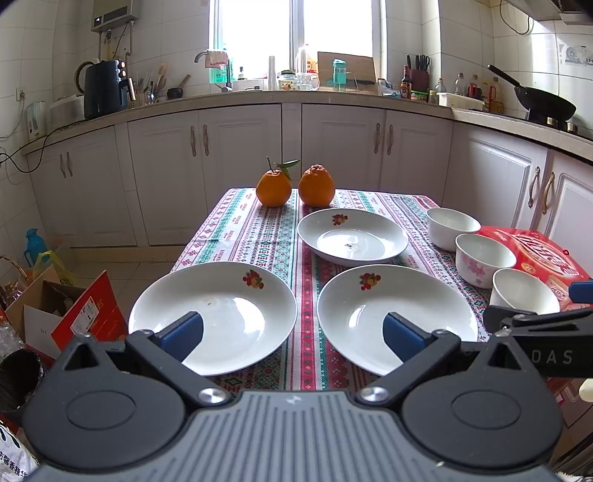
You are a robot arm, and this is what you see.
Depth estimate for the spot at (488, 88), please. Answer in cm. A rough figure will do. Approx. 113 cm.
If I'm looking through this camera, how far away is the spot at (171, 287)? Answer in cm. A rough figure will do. Approx. 32 cm.
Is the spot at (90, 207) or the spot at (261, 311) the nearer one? The spot at (261, 311).
